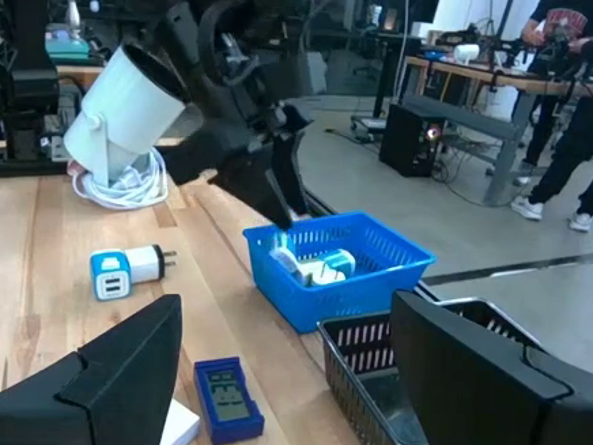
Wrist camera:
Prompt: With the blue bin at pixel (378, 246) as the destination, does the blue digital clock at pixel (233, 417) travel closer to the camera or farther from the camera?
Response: Farther

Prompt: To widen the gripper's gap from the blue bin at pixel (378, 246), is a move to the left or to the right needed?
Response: Left

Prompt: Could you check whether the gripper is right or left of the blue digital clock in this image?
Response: Right

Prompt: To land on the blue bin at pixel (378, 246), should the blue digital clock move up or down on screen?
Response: Up

